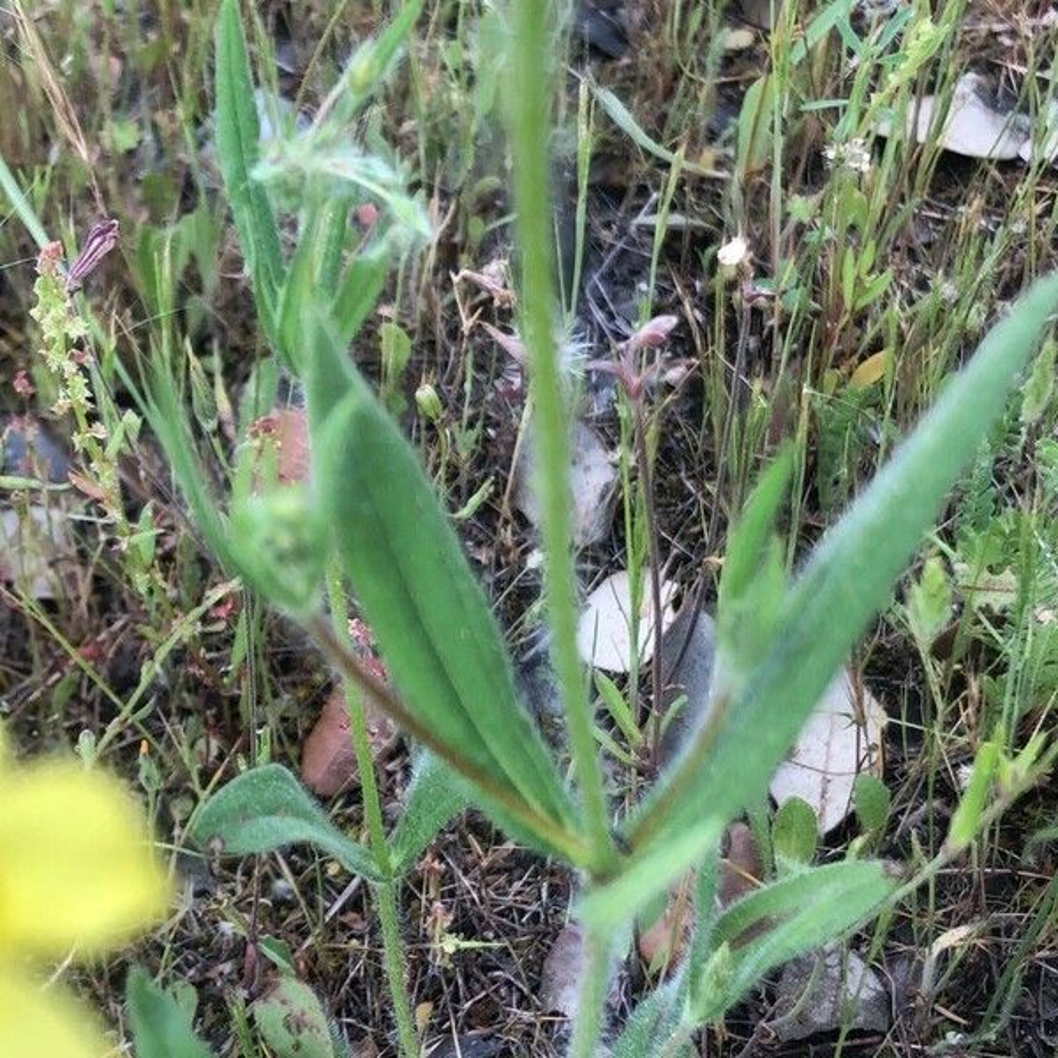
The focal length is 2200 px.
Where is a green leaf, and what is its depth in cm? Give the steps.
Position in the image: (425, 605)
Opposite edges: (304, 325), (547, 849)
Size in the image = sqrt((547 - 304)**2 + (849 - 325)**2) = 578 px
Physical size ~ 6.5 cm
Distance = focal length * physical size / size in the image = 2200 * 6.5 / 578 = 24.7 cm
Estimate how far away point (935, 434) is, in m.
0.23
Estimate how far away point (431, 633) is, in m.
0.25
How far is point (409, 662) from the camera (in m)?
0.25
